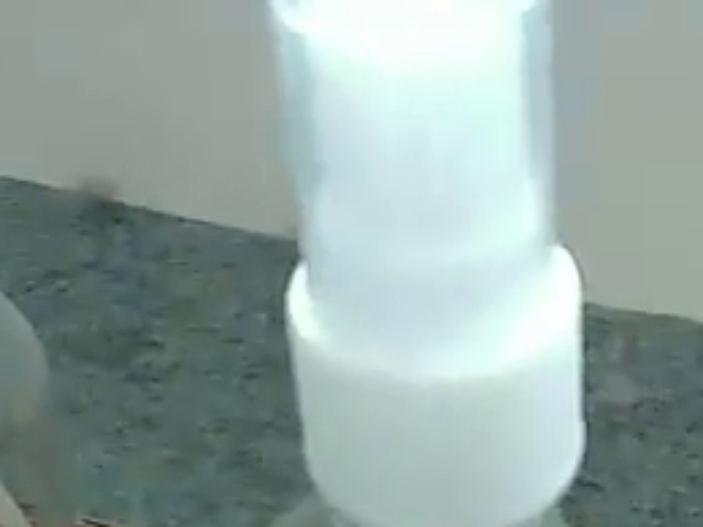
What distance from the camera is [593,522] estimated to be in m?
0.248

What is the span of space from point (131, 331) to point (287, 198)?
6.1 cm

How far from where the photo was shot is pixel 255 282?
0.325 m

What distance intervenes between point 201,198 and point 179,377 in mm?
77

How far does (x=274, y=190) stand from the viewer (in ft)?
1.117

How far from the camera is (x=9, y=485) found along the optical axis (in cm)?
15.0

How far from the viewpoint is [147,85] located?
0.342m

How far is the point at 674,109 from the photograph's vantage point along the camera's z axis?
0.936 ft

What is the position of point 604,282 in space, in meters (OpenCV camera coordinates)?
(0.066, 0.005, 0.314)

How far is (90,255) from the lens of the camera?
1.099 ft

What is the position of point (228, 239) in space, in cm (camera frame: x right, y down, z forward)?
(-3.4, -0.7, 34.5)

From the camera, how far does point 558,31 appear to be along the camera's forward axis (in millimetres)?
288

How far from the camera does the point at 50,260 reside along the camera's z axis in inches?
13.07

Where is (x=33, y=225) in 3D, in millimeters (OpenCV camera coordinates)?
(-87, -10, 348)

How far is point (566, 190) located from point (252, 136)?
87 mm
